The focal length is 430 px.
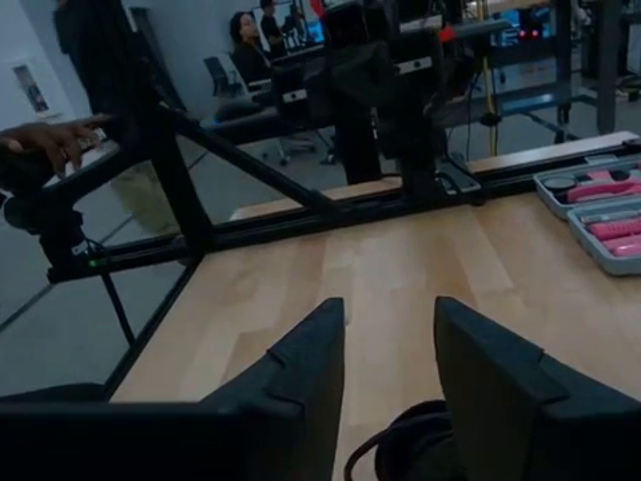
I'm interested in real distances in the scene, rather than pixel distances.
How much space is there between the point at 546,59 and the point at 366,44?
2.862 metres

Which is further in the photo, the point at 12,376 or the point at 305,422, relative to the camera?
the point at 12,376

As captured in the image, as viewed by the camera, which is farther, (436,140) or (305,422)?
(436,140)

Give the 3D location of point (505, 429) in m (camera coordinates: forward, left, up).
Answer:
(0.064, -0.028, -0.029)

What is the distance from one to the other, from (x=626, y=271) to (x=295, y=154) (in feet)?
11.521

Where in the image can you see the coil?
(411, 434)

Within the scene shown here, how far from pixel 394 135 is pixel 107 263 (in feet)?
1.680

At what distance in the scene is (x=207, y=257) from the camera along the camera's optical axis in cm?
69.4

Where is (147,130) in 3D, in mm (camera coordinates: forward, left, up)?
(624, 240, 154)

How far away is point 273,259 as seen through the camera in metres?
0.627

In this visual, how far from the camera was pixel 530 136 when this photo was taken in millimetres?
3125

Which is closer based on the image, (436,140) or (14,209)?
(436,140)

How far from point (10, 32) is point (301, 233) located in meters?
4.855

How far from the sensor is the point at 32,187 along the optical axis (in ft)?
2.278

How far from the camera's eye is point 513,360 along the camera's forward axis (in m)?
0.069

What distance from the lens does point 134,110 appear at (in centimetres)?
61.1

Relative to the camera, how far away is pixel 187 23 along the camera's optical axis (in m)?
4.406

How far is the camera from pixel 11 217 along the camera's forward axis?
0.701 metres
